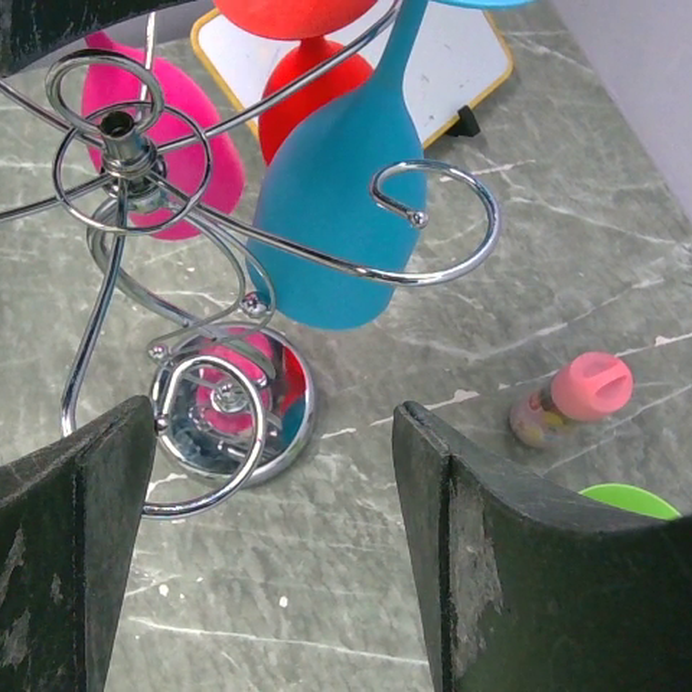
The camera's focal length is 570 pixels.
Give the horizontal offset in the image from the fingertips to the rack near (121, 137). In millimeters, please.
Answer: 53 millimeters left
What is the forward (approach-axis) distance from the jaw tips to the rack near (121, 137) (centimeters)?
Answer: 8.3 centimeters
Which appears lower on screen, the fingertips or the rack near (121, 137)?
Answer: the fingertips
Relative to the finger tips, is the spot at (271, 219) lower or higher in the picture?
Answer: higher
